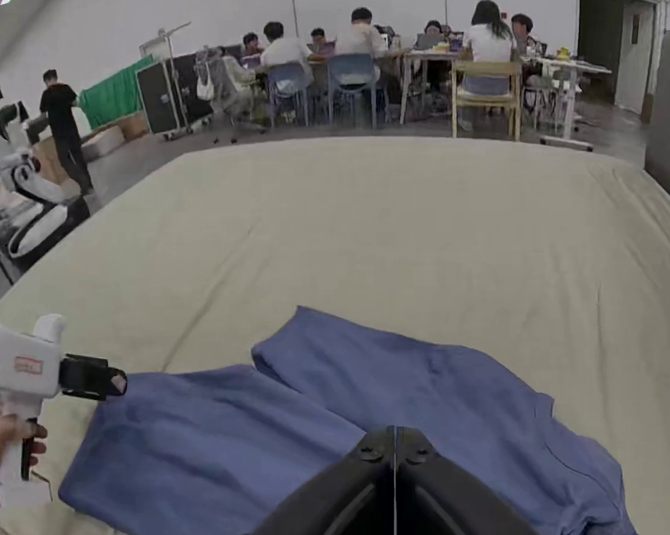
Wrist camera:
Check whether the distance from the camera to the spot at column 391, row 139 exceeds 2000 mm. No.
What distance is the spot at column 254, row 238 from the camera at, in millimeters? 722
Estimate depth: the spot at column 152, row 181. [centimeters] 131.5
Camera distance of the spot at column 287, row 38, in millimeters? 2981
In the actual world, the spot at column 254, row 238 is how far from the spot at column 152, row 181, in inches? 35.5
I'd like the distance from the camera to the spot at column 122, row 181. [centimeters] 367.1
